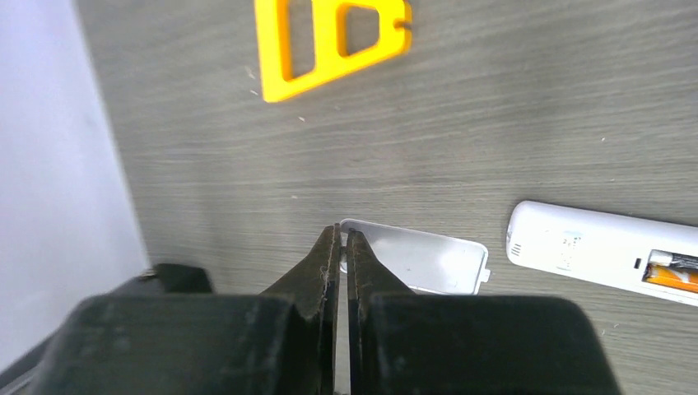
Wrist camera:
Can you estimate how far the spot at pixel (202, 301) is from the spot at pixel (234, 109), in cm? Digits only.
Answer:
33.4
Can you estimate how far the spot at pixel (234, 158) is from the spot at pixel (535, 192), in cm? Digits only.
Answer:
27.1
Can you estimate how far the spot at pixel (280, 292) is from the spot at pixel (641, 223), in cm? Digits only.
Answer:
22.7
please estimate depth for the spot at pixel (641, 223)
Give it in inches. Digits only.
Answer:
8.2
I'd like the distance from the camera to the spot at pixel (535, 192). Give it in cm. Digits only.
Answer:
23.9
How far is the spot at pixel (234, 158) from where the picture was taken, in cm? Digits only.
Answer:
35.6
